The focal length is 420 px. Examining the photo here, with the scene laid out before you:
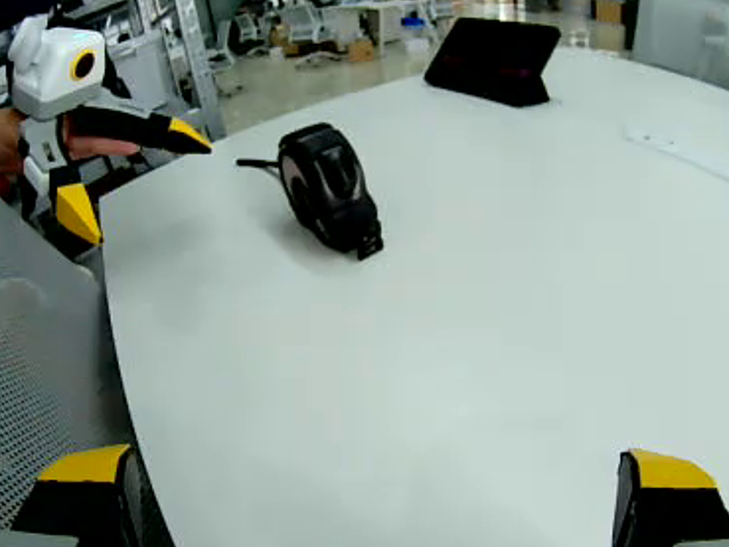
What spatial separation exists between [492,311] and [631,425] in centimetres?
10.9

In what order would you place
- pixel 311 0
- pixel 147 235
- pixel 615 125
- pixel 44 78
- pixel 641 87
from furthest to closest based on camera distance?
pixel 311 0 > pixel 641 87 > pixel 615 125 > pixel 147 235 > pixel 44 78

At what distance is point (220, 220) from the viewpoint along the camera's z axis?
39.1 centimetres

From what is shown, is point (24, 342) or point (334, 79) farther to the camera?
point (334, 79)

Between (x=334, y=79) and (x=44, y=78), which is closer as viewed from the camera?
(x=44, y=78)

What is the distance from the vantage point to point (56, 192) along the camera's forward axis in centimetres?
22.8

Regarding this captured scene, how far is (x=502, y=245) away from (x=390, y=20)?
16.482ft

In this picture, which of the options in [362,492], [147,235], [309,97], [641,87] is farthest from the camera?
[309,97]

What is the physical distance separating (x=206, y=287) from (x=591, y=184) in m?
0.35

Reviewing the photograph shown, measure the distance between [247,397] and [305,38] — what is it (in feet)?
17.69

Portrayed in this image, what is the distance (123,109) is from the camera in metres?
0.30

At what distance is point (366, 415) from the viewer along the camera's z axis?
8.02 inches

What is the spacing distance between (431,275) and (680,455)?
0.19m

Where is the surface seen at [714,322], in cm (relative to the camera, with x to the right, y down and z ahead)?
(22.3, 3.6, 19.8)

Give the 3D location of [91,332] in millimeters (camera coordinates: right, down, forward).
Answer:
(-221, 51, 287)

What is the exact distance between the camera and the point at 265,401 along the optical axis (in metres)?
0.22

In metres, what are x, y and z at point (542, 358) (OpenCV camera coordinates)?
(0.097, 0.048, 0.212)

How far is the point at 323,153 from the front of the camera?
0.29 metres

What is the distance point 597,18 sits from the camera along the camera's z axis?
4.20 metres

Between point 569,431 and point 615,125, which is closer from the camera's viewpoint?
point 569,431

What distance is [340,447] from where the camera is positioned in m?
0.19

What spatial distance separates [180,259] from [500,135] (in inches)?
14.34

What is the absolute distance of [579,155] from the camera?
0.39m
